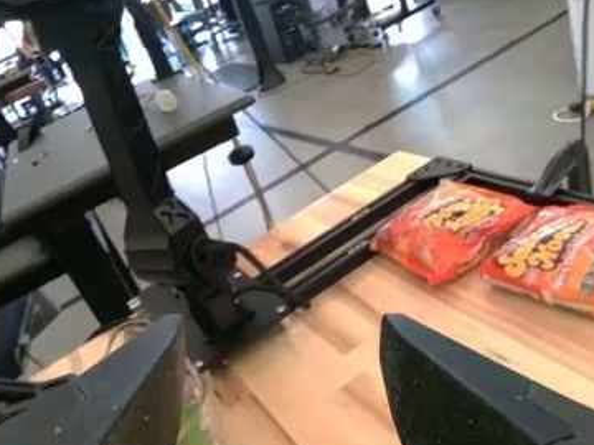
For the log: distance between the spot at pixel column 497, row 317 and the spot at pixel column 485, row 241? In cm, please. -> 9.3
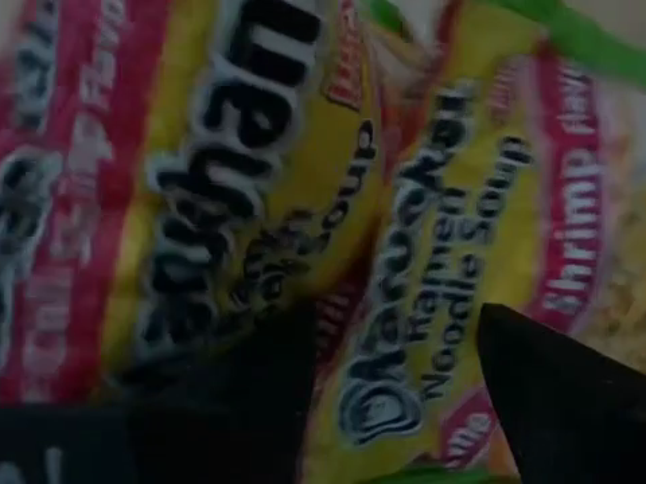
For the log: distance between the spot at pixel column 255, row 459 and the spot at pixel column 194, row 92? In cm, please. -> 5.6
